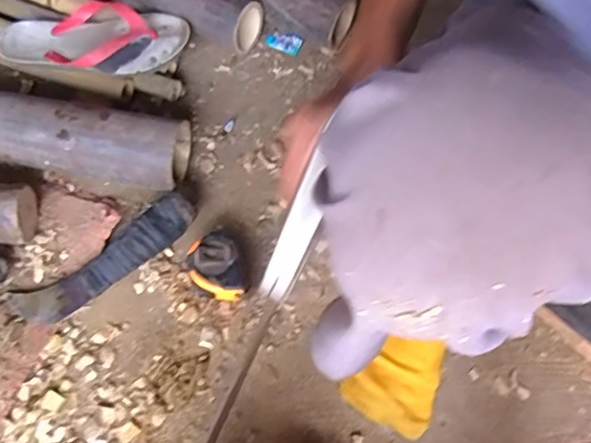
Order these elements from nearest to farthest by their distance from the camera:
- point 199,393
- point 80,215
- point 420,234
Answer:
point 420,234
point 199,393
point 80,215

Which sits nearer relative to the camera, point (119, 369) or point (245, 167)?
point (119, 369)

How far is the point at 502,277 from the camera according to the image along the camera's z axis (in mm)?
170

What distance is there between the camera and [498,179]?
15.8 cm

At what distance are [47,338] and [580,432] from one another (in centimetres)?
51.8

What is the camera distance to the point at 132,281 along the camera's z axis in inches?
22.77

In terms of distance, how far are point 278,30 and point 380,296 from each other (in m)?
0.620

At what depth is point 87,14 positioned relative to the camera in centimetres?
68.4

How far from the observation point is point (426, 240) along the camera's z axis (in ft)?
0.555

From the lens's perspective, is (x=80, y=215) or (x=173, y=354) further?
(x=80, y=215)

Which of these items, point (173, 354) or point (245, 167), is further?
point (245, 167)

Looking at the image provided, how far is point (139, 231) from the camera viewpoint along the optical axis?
0.568 meters

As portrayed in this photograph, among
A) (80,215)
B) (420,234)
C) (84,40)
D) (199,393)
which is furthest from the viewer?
(84,40)

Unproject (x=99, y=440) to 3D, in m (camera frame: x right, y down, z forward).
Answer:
(-0.180, 0.201, 0.503)

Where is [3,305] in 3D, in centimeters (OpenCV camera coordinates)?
(-29.5, 8.5, 55.0)

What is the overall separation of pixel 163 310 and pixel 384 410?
0.238 metres

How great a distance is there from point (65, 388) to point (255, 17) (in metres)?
0.485

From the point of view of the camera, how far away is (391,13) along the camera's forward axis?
41.5cm

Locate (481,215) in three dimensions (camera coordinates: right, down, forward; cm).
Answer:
(5.3, -0.2, 16.0)

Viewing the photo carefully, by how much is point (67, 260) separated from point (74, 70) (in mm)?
230

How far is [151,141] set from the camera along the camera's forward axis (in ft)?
1.866

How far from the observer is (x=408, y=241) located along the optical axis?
0.172 meters

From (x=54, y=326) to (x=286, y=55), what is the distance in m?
0.439
